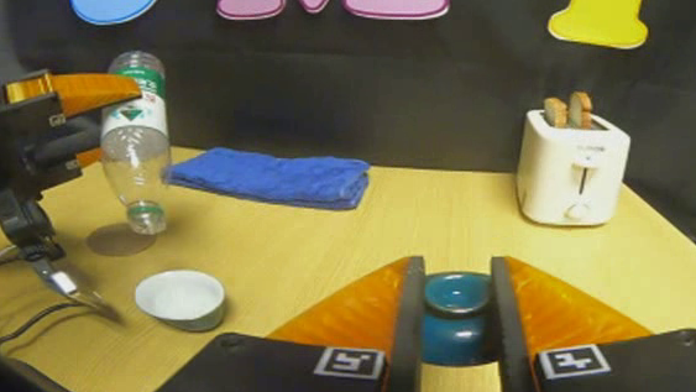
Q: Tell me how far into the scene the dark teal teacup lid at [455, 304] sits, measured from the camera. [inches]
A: 4.7 inches.
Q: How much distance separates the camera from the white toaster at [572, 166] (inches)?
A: 14.6 inches.
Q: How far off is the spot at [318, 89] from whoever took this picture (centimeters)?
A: 58.1 centimeters.
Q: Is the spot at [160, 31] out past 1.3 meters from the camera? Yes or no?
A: No.
